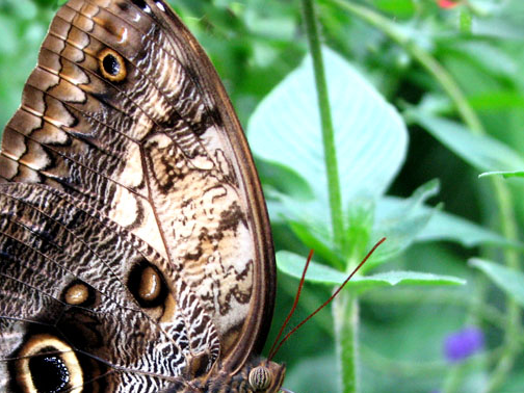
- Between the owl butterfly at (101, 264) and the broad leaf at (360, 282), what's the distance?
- 5.1 centimeters
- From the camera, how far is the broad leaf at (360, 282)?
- 25.6 centimeters
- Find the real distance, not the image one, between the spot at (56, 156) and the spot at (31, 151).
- 0.5 centimeters
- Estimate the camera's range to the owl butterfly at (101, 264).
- 25.4 centimeters
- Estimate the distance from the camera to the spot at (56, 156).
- 25.2 centimeters
